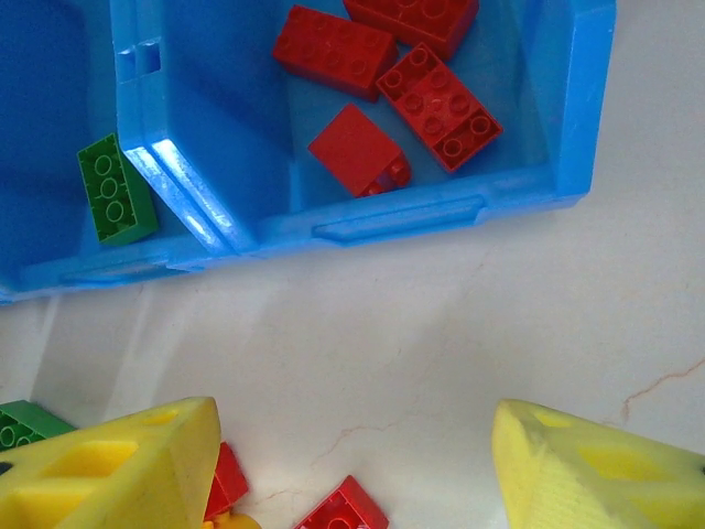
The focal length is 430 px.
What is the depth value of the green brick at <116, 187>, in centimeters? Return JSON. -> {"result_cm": 27}
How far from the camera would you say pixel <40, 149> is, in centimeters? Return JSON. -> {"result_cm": 27}
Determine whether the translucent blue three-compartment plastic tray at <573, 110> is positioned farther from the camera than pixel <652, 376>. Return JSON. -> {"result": false}
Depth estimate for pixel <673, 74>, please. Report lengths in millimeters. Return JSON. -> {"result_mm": 205}
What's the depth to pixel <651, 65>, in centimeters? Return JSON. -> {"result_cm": 21}
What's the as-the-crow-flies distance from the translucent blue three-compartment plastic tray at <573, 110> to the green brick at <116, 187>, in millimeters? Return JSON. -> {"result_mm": 253}
